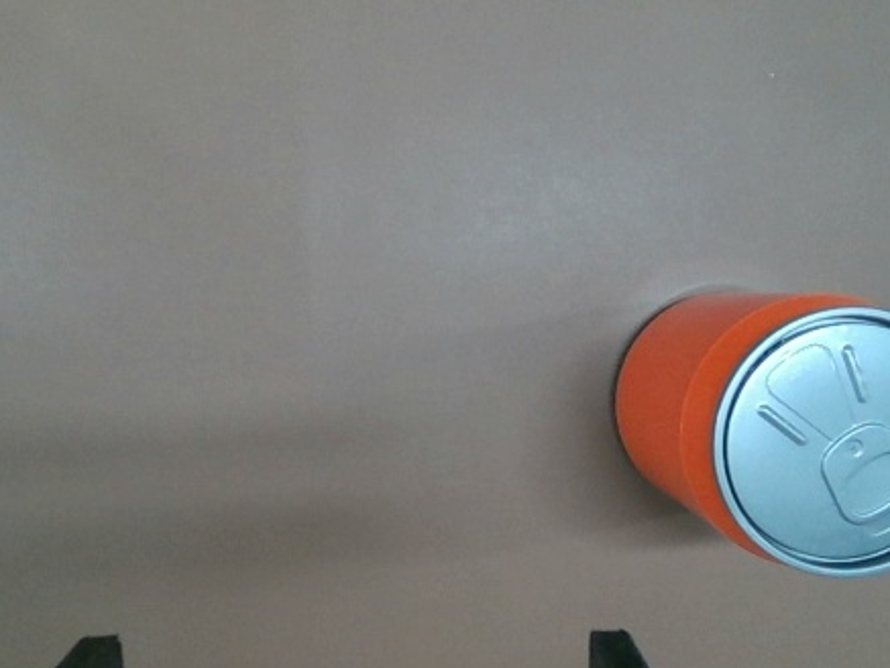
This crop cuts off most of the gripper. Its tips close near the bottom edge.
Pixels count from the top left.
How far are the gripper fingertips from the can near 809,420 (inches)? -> 15.6
